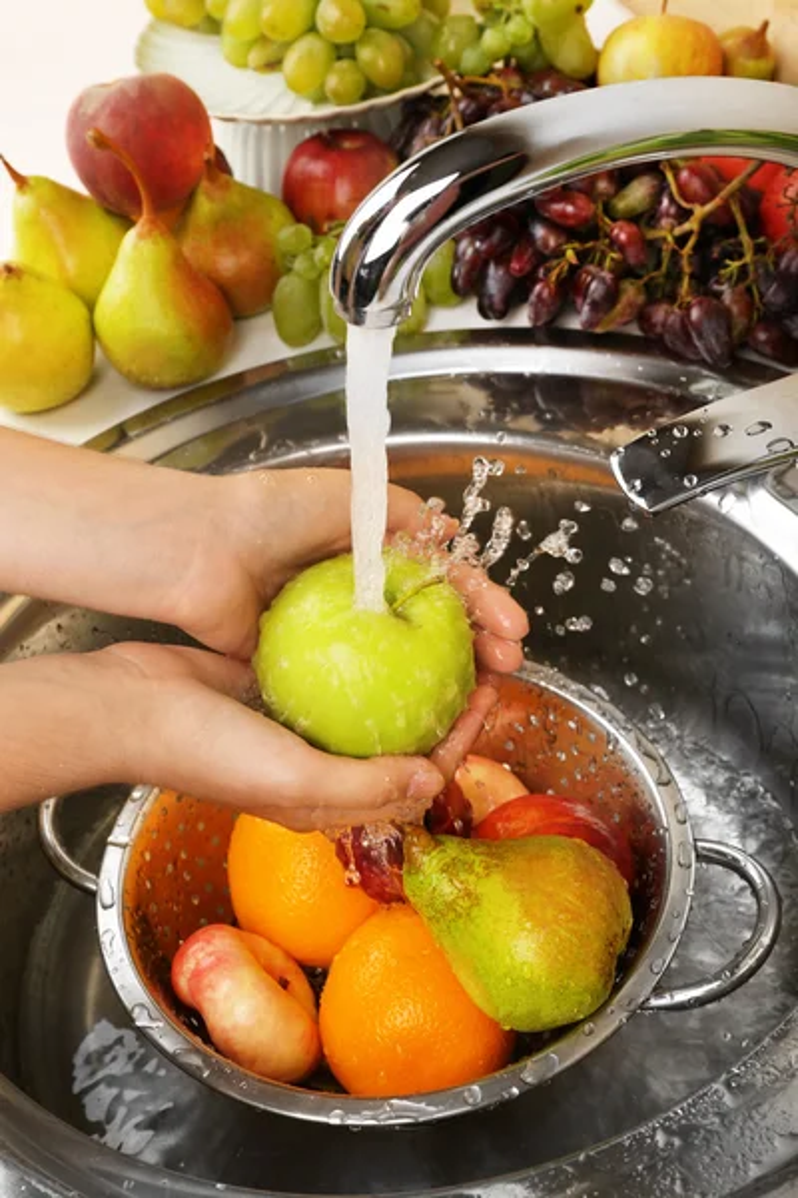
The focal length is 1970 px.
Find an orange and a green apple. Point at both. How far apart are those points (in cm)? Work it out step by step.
Orange: pixel (403, 1013), depth: about 72.0 cm
Green apple: pixel (366, 659), depth: about 69.0 cm
Offset across the image: about 13.1 cm
Depth offset = 72.0 - 69.0 = 3.0 cm
Straight-line distance = sqrt(offset across the image^2 + depth offset^2) = sqrt(13.1^2 + 3.0^2) = 13.4 cm
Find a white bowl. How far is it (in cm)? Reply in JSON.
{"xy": [256, 104], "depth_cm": 101.5}
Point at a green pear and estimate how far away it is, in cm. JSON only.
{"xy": [158, 304], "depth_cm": 91.2}
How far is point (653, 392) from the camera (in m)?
0.909
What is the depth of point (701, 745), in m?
0.894
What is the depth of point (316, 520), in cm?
79.9
